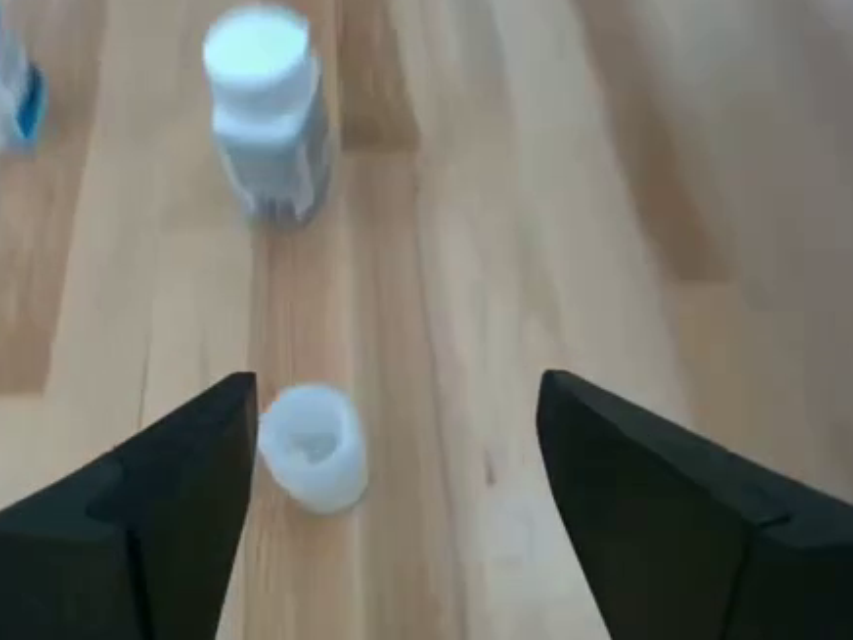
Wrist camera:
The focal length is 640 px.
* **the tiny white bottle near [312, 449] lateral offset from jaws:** 19mm to the left
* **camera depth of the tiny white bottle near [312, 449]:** 196mm
